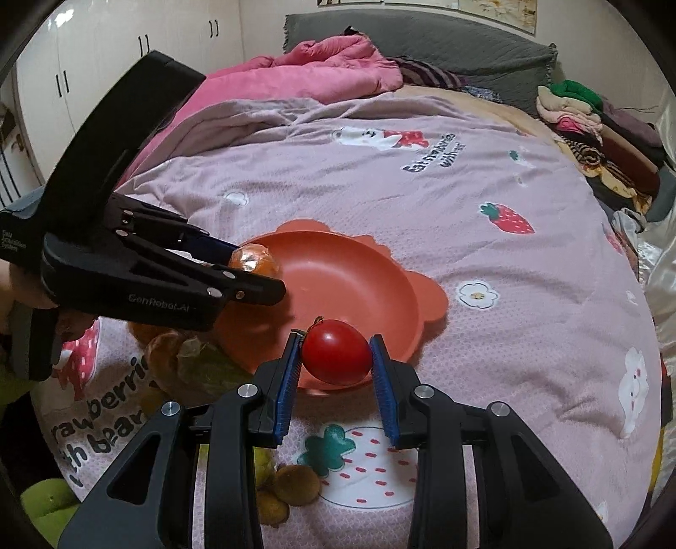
Operator: is the camera less than 7.4 inches away from pixel <408, 126>
Robot: No
Operator: the camera and pixel <223, 121> more than 27 inches apart?
Robot: No
Operator: What's the depth of pixel <237, 237> in this frame? Round it.
Robot: 10 inches
